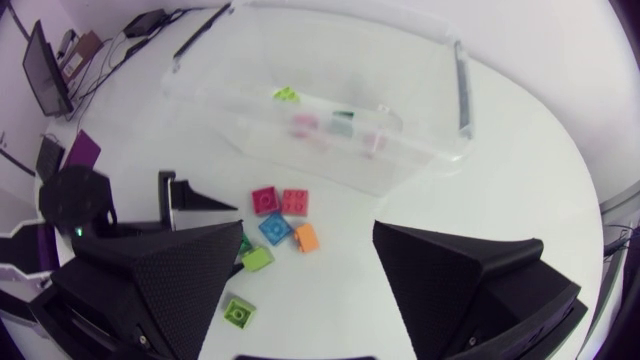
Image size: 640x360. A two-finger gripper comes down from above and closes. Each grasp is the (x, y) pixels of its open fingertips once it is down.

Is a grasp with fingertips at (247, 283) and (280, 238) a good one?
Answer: Yes

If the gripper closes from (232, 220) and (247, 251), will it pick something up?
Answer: No

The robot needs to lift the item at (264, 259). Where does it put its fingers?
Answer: [[253, 242], [269, 274]]

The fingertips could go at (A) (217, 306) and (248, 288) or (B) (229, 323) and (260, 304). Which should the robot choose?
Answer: B

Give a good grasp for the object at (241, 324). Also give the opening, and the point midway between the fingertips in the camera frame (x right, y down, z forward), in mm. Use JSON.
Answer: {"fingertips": [[225, 302], [260, 323]], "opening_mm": 55, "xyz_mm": [-90, 188, 244]}

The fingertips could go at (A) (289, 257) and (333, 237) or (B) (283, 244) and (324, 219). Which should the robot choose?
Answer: A

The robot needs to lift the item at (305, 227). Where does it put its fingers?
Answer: [[286, 222], [333, 257]]

